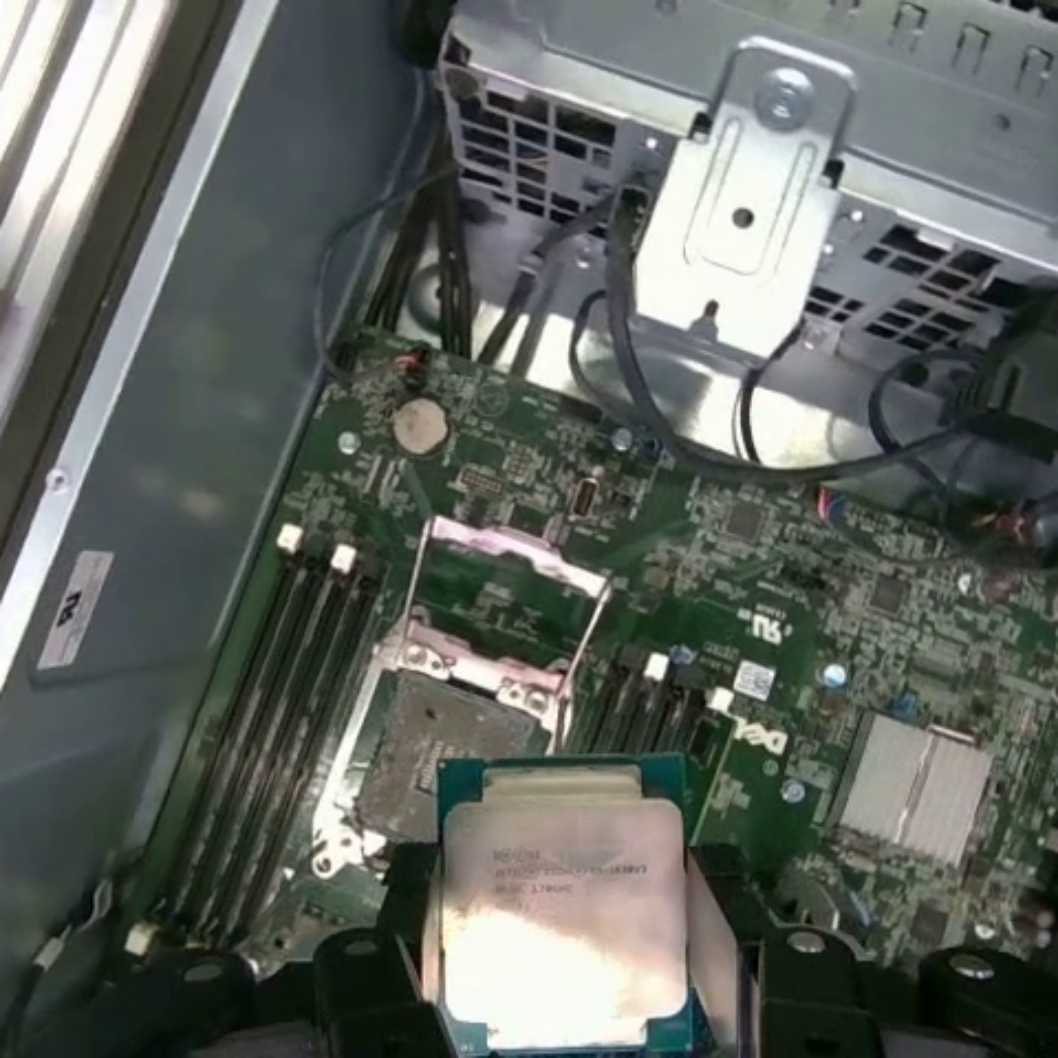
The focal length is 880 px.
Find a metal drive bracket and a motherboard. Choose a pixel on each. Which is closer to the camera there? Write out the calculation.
Metal drive bracket: pixel (750, 199), depth ≈ 24.4 cm
Motherboard: pixel (490, 574), depth ≈ 31.9 cm
Compare the depths: 24.4 < 31.9
Answer: metal drive bracket
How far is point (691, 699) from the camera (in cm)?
31.0
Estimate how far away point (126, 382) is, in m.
0.178
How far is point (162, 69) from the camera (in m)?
0.178
